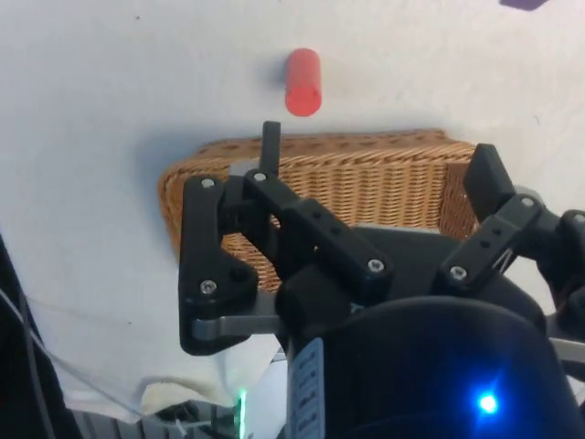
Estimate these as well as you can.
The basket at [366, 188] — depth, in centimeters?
Roughly 55.5 centimeters.
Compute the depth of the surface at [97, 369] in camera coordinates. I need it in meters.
The surface at [97, 369] sits about 0.793 meters away.
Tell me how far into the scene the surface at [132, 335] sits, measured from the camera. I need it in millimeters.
Estimated at 739 millimeters.
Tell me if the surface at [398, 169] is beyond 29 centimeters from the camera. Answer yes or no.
yes
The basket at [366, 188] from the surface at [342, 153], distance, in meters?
~0.095 meters
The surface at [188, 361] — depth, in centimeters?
I'd say 78.3 centimeters.
